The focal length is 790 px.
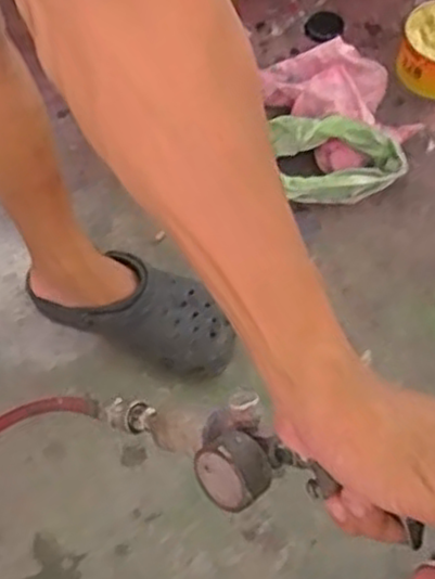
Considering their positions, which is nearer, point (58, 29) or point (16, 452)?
point (58, 29)

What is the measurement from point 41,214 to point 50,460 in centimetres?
28.7

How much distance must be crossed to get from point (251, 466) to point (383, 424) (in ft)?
0.315

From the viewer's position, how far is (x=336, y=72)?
1.184 metres

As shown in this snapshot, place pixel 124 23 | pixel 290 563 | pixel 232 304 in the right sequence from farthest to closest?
pixel 290 563 → pixel 232 304 → pixel 124 23

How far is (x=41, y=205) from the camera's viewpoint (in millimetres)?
825

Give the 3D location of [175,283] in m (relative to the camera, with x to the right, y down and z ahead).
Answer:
(-0.054, -0.007, 0.986)

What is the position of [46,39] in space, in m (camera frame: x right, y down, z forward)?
(-0.080, -0.116, 0.358)

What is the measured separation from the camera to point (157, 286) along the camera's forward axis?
38.56 inches

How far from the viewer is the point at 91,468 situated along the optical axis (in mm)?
905

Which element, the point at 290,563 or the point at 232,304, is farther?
the point at 290,563

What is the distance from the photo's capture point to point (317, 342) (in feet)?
1.274

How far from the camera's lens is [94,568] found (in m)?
0.854

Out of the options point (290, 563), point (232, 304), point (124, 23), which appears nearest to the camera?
point (124, 23)

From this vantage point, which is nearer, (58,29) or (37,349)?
(58,29)

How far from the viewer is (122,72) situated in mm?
355

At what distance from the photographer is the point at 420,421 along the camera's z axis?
1.268ft

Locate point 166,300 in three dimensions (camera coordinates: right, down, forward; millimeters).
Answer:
(-64, 14, 968)

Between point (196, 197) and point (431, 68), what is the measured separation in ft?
3.019

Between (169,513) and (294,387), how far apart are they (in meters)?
0.555

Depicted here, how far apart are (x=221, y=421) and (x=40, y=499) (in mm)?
466

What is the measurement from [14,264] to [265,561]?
495mm

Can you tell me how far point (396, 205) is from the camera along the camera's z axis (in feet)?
3.619
